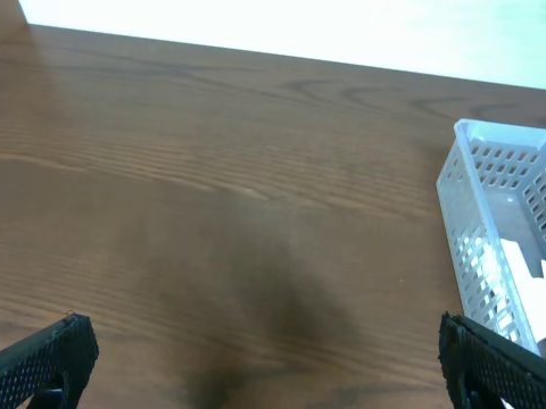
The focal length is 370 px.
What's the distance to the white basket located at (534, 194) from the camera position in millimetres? 438 mm.
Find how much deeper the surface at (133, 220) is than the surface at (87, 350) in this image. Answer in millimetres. 307 mm.
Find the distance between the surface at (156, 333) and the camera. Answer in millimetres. 322 mm.
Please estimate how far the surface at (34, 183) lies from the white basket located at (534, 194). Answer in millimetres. 587 mm.
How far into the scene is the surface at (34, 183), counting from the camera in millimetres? 424 mm.
